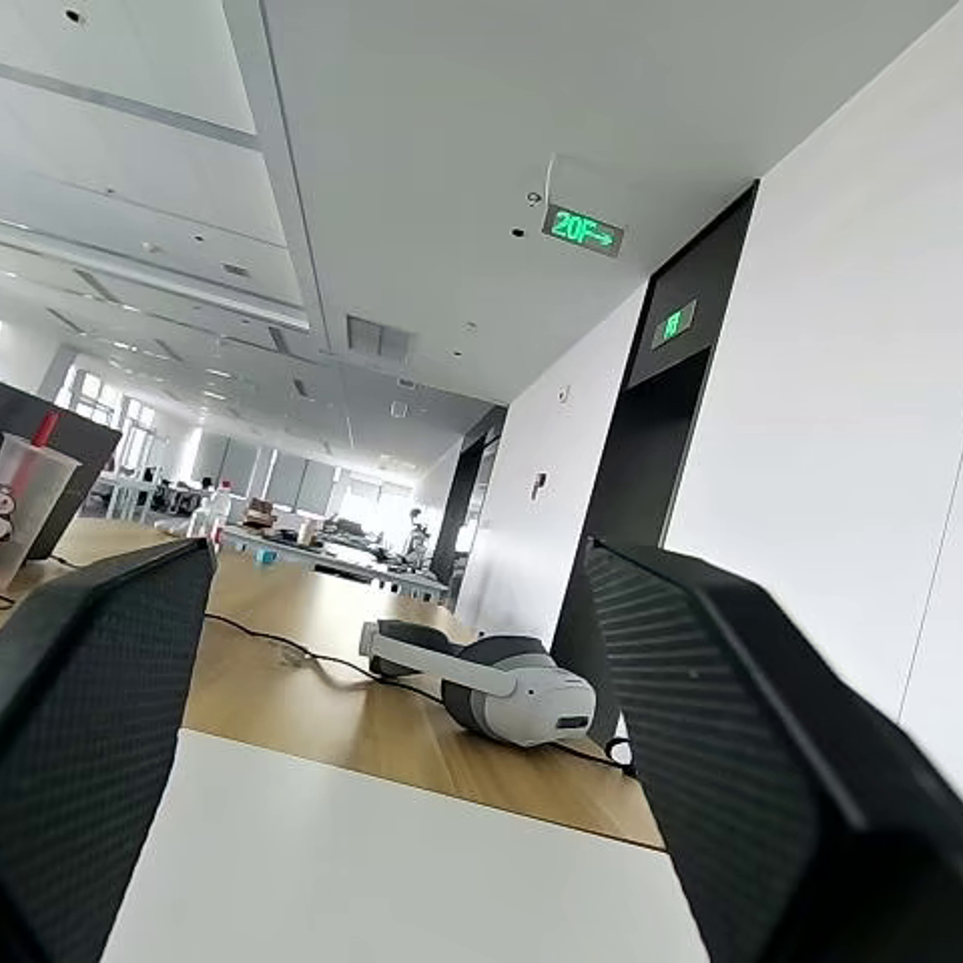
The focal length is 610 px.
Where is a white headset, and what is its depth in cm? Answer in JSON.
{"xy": [492, 695], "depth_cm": 60.8}
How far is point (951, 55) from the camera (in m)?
1.441
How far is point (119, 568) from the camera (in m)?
0.079
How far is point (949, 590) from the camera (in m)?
1.127
